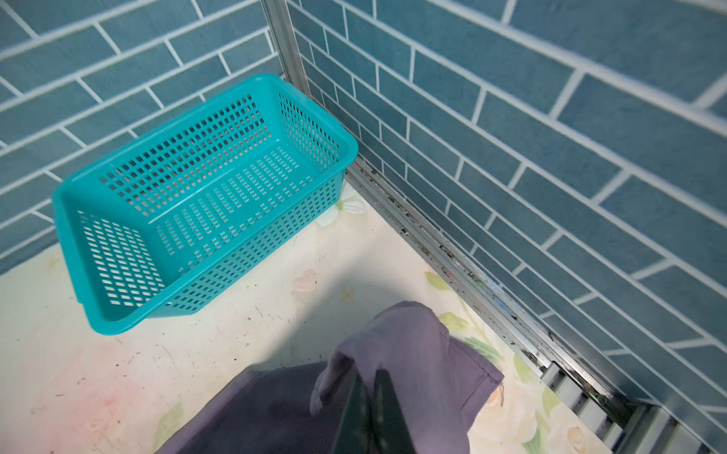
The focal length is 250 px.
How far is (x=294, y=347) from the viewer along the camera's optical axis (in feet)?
1.112

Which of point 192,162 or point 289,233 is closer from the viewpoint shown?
point 289,233

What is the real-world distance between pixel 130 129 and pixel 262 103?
219 millimetres

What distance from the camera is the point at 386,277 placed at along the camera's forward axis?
0.376m

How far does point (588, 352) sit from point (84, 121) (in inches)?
30.55

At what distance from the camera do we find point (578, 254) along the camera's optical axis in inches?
9.96

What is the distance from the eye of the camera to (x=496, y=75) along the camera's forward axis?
0.713 ft

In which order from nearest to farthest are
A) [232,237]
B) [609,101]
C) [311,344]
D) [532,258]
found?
[609,101] → [532,258] → [311,344] → [232,237]

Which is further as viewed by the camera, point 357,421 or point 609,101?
point 609,101

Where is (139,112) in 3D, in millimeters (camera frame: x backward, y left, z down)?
(-421, 379, -192)

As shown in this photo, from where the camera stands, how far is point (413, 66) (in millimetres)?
284

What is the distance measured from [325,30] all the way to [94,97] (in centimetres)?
35.3

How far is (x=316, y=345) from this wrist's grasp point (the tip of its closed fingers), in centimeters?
26.7

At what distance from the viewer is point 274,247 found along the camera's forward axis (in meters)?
0.392

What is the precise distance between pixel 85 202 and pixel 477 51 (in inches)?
20.84

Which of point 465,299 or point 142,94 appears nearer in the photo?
point 465,299

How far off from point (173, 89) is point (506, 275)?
1.996ft

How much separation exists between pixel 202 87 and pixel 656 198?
2.016ft

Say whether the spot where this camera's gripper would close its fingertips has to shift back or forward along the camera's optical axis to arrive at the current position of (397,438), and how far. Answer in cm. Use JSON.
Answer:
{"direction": "back", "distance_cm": 3.1}

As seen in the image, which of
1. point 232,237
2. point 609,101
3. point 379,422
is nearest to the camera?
point 379,422

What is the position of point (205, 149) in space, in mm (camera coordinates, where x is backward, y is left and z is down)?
(-439, 282, -140)

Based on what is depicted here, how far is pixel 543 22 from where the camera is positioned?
6.78 inches

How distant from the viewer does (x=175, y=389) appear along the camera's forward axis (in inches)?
12.73

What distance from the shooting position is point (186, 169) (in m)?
0.435

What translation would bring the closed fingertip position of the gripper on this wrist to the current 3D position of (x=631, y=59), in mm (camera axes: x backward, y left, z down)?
(-55, -155, -148)

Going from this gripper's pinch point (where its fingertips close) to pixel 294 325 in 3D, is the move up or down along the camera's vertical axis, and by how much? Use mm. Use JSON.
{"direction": "down", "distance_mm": 65}

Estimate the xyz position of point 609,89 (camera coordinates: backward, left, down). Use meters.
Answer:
(-0.164, -0.155, -0.089)
